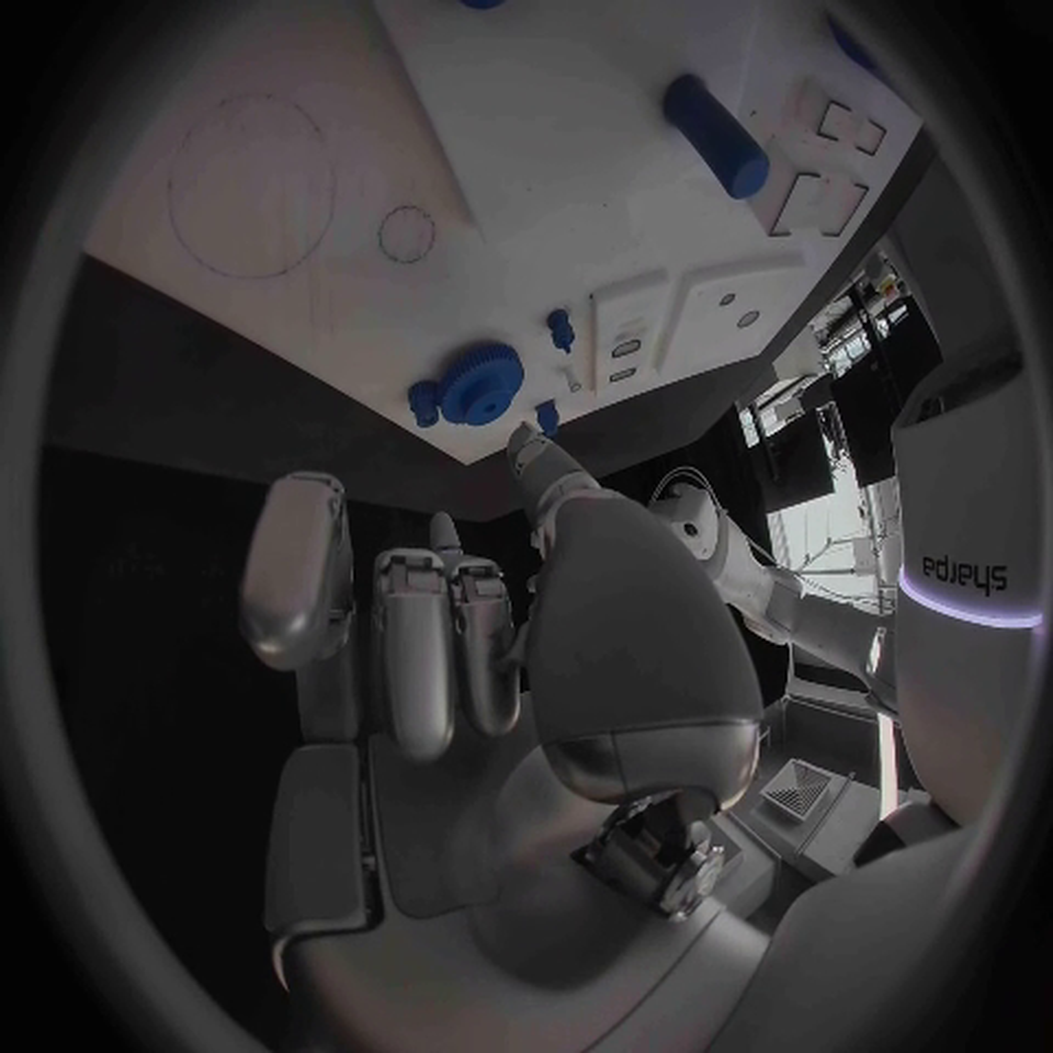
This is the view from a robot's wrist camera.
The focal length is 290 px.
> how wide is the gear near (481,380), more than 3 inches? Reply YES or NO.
NO
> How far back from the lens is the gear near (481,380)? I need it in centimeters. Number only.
18.3
